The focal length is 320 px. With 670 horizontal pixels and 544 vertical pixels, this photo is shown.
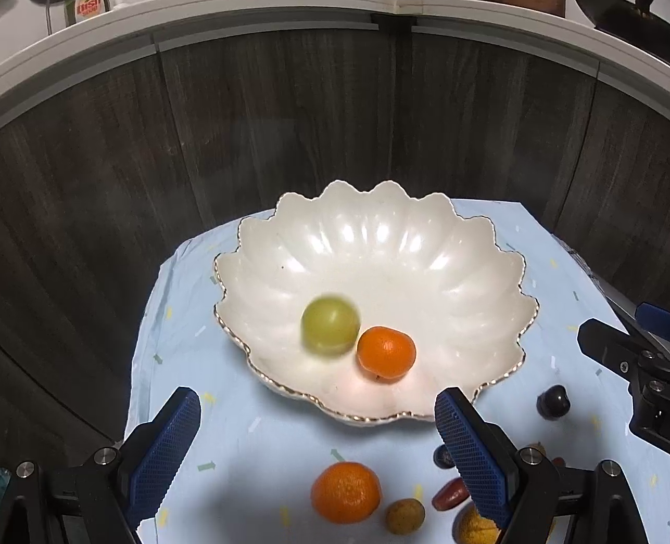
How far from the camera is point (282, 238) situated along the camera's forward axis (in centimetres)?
33.9

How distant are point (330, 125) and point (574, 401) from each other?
0.542 metres

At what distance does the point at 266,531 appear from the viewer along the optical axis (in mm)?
162

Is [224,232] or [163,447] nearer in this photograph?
[163,447]

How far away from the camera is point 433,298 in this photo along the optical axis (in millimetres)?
319

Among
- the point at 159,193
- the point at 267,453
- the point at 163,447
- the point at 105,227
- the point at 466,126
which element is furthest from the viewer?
the point at 466,126

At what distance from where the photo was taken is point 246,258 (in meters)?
0.299

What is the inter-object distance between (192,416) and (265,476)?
0.142 m

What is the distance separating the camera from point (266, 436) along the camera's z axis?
21.8 cm

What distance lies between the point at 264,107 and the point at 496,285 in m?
0.395

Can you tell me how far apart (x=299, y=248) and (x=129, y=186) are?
24.6 centimetres

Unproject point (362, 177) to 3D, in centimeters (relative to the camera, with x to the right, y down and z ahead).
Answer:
(5.8, -20.2, 65.9)

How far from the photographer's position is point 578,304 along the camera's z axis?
31.0 centimetres

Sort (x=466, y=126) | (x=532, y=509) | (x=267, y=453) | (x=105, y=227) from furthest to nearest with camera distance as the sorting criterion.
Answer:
(x=466, y=126)
(x=105, y=227)
(x=267, y=453)
(x=532, y=509)

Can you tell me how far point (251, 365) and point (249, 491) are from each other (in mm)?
99

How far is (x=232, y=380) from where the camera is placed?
25.2 cm

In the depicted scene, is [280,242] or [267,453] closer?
[267,453]

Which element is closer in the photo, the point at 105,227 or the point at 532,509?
the point at 532,509

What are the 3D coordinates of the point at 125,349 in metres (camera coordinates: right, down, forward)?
(-0.362, 0.128, 0.457)

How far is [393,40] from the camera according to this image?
0.505 metres

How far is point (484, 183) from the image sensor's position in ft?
1.764

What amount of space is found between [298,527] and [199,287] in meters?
0.263

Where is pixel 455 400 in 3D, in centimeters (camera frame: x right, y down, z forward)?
(4.1, 4.1, 9.5)
